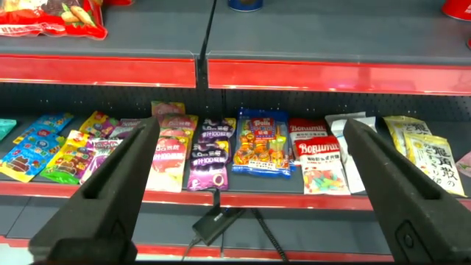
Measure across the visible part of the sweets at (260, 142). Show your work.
Actual size ≈ 15.8 cm
Edges: (236, 141), (290, 144)
Size in the image = √((290 - 236)² + (144 - 141)²) = 54 px
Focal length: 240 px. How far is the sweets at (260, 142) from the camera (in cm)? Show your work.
Distance from the camera = focal length · actual size / size in the image = 240 · 15.8 / 54 = 70.2 cm
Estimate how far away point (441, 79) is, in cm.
33.7
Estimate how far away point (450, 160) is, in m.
0.697
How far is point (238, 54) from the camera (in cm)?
33.9
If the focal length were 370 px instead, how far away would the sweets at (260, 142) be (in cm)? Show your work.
Distance from the camera = focal length · actual size / size in the image = 370 · 15.8 / 54 = 108.3 cm
